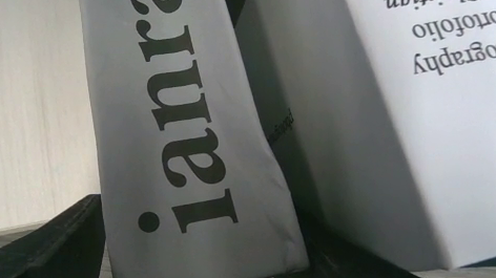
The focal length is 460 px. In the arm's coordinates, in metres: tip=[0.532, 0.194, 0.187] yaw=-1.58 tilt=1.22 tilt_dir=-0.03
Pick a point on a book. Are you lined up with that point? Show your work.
Book: pixel (436, 141)
Where the gripper would land if it went straight down: (185, 206)
Gap right in the image ≈ 0.042 m
Gap up in the image ≈ -0.004 m
Image right, in the arm's axes = (cos(yaw), sin(yaw)) = (cos(-1.58), sin(-1.58)) = (-0.009, -1.000)
Image up, in the arm's axes = (-sin(yaw), cos(yaw)) = (1.000, -0.009)
Move = gap right * image right + gap up * image up = 0.042 * (-0.009, -1.000) + (-0.004) * (1.000, -0.009) = (-0.004, -0.042) m
New position = tip + move = (0.532, 0.194) + (-0.004, -0.042) = (0.528, 0.152) m
Length of the move = sqrt((-0.004)^2 + (-0.042)^2) = 0.042 m
Lined up (within 0.02 m)? 0.042 >= 0.02, so no
